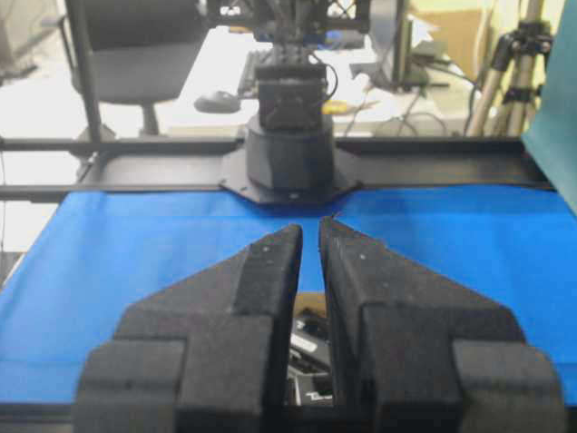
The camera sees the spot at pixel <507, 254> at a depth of 69.8 cm.
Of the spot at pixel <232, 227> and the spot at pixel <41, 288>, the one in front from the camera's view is the spot at pixel <41, 288>.
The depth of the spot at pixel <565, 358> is 54.7 cm.
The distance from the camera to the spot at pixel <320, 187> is 82.9 cm.
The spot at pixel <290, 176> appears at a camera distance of 81.0 cm.
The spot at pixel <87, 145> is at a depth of 95.5 cm.
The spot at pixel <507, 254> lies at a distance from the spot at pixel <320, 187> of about 26.5 cm.
